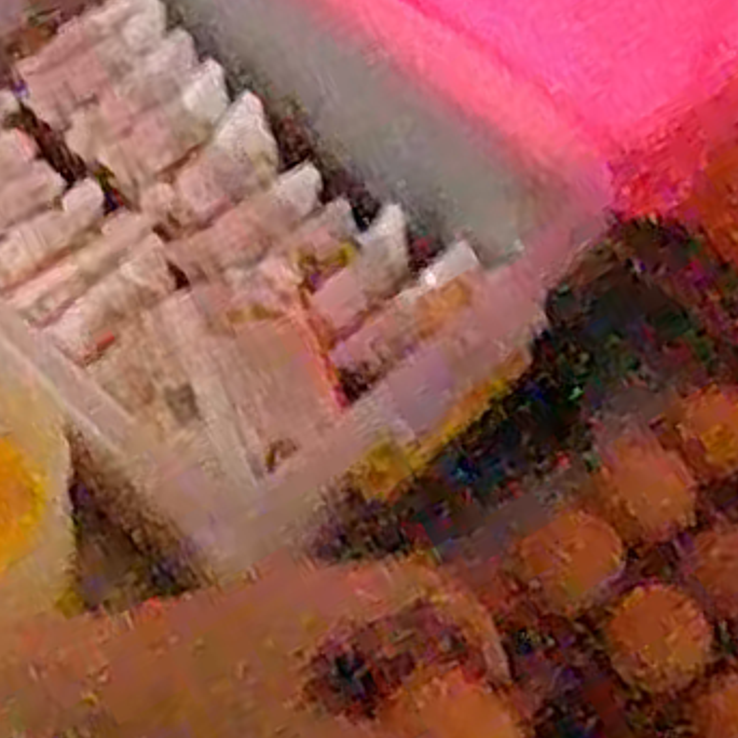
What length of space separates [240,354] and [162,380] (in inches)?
1.80

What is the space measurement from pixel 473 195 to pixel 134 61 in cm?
24.6

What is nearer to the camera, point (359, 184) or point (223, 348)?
point (223, 348)

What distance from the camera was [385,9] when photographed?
0.888m

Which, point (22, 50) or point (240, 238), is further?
point (22, 50)

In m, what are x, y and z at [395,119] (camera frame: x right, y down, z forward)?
(0.017, -0.158, 0.905)

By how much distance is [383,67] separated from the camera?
900 mm

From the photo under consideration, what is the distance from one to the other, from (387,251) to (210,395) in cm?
14.6

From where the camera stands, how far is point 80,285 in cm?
85.2

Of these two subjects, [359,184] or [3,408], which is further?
[359,184]

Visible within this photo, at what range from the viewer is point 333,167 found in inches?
35.77

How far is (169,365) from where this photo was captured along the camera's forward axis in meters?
0.778

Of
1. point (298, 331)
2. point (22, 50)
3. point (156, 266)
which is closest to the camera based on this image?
point (298, 331)

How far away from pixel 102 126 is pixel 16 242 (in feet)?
0.358

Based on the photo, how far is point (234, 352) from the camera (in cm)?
77.3

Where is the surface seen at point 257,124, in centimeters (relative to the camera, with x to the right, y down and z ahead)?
(-7.1, -15.7, 91.3)

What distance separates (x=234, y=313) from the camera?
2.535 feet

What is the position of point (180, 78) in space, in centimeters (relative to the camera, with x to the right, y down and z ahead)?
(-12.4, -19.0, 93.1)

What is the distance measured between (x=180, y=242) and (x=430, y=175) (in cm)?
16.3

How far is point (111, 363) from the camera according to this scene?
2.609 feet

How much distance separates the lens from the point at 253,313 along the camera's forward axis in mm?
772

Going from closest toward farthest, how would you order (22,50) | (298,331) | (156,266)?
(298,331), (156,266), (22,50)

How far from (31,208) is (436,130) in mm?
257
